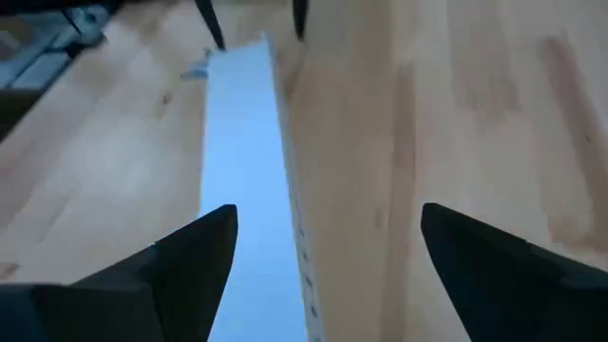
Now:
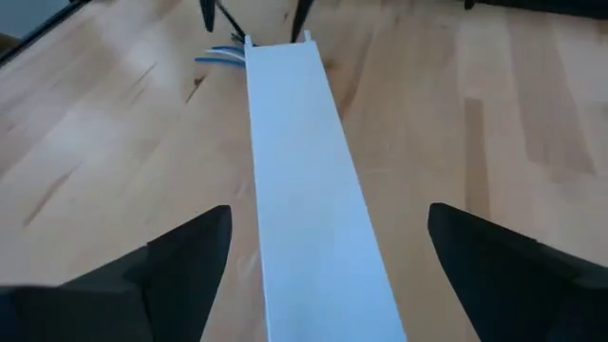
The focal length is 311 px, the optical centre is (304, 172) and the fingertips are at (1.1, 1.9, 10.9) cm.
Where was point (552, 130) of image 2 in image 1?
[483, 76]
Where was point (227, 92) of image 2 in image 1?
[192, 105]
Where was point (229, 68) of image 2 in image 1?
[194, 84]
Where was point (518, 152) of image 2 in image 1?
[447, 105]
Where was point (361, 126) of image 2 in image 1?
[302, 111]
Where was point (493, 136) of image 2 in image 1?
[423, 94]
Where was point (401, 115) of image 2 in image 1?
[338, 93]
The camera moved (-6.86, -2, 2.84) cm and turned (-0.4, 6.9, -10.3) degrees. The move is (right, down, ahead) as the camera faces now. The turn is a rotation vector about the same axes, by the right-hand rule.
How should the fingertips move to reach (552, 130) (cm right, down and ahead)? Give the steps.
In image 1: (483, 76)
Lens distortion: small
Without the rotation = (483, 76) rotated by (0.4, -6.9, 10.3) degrees = (450, 108)
Parallax in x = 450 - 552 = -102 px
Pixels from centre = 450 - 304 = 146 px
Depth = (focal length * move right - pixels from centre * move ahead) / parallax = (311 * (-6.86) - 146 * 2.84) / (-102) = (-2133.46 - 414.64) / (-102) = -2548.1 / (-102) = 25.0 cm
Right of the camera ~ 20.2 cm
Down from the camera ~ -3.4 cm
From the fingertips = (right, down, depth) - fingertips = (20.2, -3.4, 25.0) - (1.1, 1.9, 10.9) = (19.1, -5.3, 14.1) cm
Would the fingertips close on that exact spot? no
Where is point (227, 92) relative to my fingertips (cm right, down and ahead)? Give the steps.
In image 1: (192, 105)
Lens distortion: small
Without the rotation = (192, 105) rotated by (0.4, -6.9, 10.3) degrees = (163, 76)
Parallax in x = 163 - 227 = -64 px
Pixels from centre = 163 - 304 = -141 px
Depth = (focal length * move right - pixels from centre * move ahead) / parallax = (311 * (-6.86) - (-141) * 2.84) / (-64) = (-2133.46 - (-400.44)) / (-64) = -1733.02 / (-64) = 27.1 cm
Right of the camera = (x - centre x) * depth / focal length = (227 - 304) * 27.1 / 311 = -6.7 cm
Down from the camera = (y - centre y) * depth / focal length = (92 - 172) * 27.1 / 311 = -7.0 cm
From the fingertips = (right, down, depth) - fingertips = (-6.7, -7.0, 27.1) - (1.1, 1.9, 10.9) = (-7.8, -8.9, 16.2) cm
Would the fingertips close on that exact spot? no
